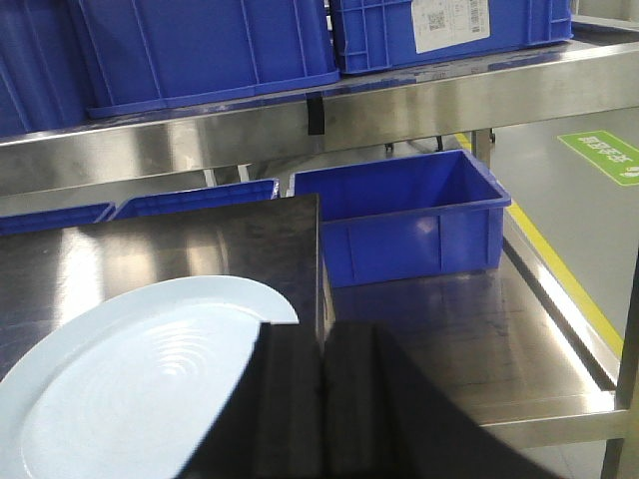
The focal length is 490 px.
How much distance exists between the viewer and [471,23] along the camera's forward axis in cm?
67.2

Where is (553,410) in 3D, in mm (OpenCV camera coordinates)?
(344, 279, 737)

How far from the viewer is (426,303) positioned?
1054mm

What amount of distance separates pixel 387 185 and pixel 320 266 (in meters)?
0.88

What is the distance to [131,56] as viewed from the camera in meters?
0.69

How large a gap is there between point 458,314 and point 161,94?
2.265 feet

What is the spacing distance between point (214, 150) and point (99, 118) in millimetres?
278

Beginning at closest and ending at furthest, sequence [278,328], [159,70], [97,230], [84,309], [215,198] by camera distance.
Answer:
[278,328] < [84,309] < [97,230] < [159,70] < [215,198]

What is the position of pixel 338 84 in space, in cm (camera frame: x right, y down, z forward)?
(2.6, -18.6, 67.1)

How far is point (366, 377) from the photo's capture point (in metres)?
0.09

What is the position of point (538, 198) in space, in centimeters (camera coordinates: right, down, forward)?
(103.4, -11.2, 236.0)

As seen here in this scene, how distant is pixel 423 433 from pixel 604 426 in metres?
0.81

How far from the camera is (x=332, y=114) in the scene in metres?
0.52

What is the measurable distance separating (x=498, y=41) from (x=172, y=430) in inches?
25.09

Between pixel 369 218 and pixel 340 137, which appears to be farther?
pixel 369 218

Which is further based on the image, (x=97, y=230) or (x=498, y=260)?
(x=498, y=260)

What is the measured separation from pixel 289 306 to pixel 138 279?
17.8 cm

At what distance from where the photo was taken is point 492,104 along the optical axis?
0.51 m

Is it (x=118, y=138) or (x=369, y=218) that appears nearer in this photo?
(x=118, y=138)

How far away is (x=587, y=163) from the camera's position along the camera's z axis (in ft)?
8.44

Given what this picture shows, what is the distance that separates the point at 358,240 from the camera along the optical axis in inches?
43.30

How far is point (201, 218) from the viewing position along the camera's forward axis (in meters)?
0.55

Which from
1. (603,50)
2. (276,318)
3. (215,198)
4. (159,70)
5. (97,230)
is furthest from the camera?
(215,198)
